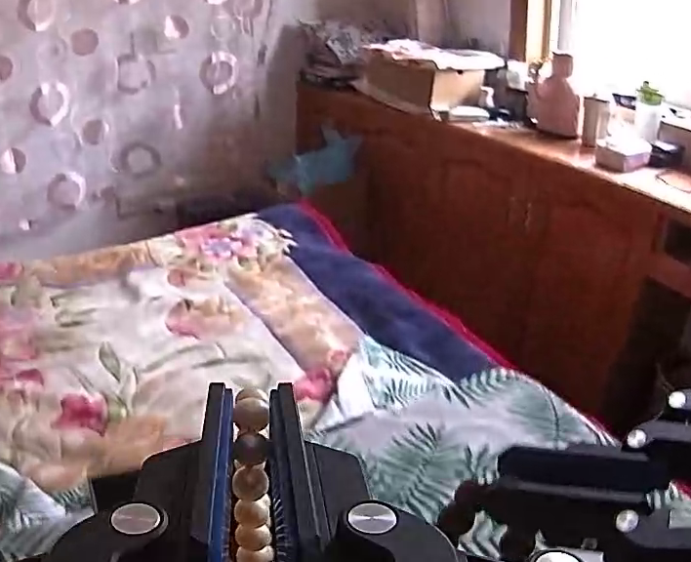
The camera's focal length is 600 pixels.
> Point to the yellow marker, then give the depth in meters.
The camera can't see the yellow marker from here.
